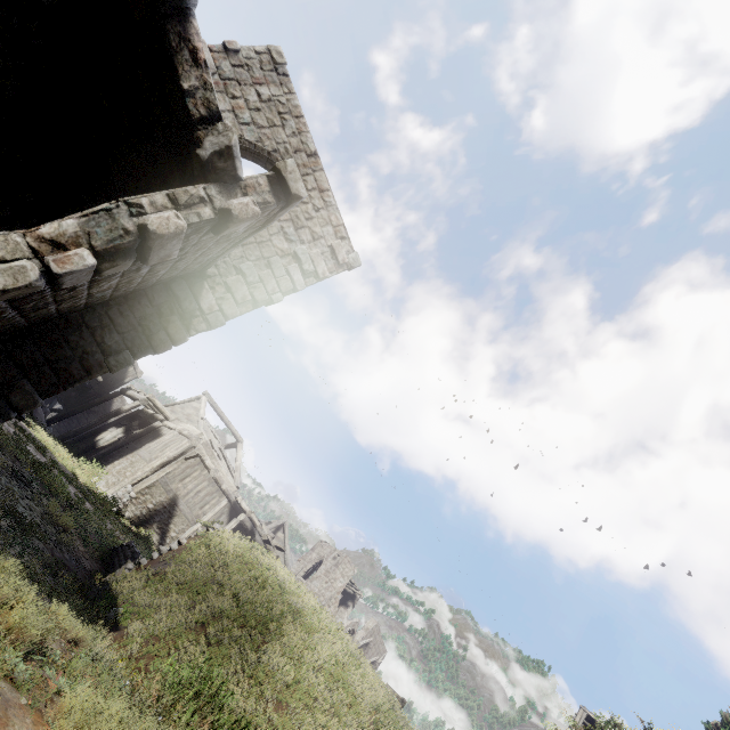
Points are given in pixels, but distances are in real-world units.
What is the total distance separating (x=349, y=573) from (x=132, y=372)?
2772 centimetres

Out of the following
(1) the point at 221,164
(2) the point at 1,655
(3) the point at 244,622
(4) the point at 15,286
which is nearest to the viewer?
(2) the point at 1,655

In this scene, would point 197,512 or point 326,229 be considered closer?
point 326,229

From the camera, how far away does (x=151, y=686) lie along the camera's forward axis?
454 cm

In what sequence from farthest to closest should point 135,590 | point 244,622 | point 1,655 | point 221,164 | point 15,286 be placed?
point 135,590, point 244,622, point 221,164, point 15,286, point 1,655

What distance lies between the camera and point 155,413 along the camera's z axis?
2698 centimetres

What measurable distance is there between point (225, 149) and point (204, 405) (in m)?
24.4

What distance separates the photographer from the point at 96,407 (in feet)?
119

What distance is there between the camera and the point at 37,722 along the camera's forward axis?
238 centimetres

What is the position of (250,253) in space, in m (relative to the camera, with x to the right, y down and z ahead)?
(-2.90, -2.81, 9.23)

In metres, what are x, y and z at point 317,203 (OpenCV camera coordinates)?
(-1.36, -4.63, 10.46)

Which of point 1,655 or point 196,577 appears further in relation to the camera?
point 196,577

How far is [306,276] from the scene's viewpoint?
33.6 ft

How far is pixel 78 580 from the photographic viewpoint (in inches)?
320

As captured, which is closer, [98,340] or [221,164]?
[221,164]

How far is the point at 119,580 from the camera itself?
27.6 feet

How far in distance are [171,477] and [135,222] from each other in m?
21.2

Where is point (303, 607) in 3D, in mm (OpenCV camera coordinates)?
(-1426, 5665, 8531)

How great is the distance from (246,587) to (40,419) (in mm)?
17681

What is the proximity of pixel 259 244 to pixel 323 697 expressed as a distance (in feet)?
31.0

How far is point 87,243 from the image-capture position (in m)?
3.52

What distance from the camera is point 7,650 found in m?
2.73

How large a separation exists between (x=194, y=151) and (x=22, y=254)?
1.94 meters
